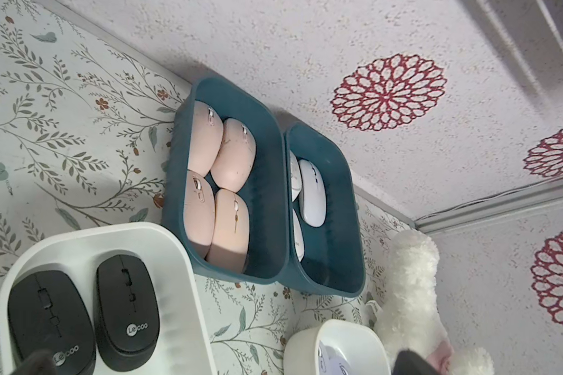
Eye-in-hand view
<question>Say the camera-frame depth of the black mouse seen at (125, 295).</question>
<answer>About 13.2 in</answer>
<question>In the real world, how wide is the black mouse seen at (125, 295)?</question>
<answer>About 2.2 in</answer>
